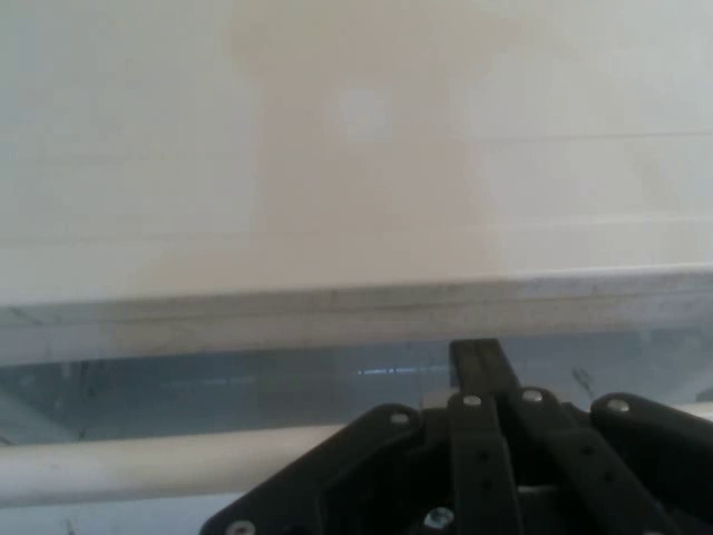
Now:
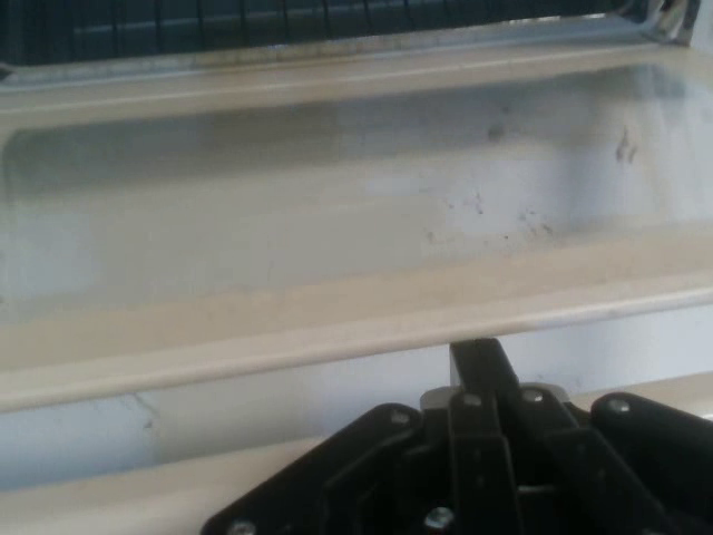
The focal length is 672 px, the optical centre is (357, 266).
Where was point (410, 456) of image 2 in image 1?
moved
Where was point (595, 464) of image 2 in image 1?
on the gripper
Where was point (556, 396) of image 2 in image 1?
on the gripper
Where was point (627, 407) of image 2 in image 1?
on the gripper
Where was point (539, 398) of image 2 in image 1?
on the gripper
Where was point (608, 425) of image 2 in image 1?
on the gripper
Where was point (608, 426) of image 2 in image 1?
on the gripper
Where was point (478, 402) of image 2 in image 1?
on the gripper
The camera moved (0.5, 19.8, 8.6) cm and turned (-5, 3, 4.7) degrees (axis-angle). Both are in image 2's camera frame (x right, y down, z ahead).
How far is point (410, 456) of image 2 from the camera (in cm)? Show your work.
In image 1: it moved, so can't triangulate
Estimated depth ≈ 12.5 cm
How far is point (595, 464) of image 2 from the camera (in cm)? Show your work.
In image 1: it moves with the camera, so can't triangulate
Estimated depth ≈ 10.8 cm
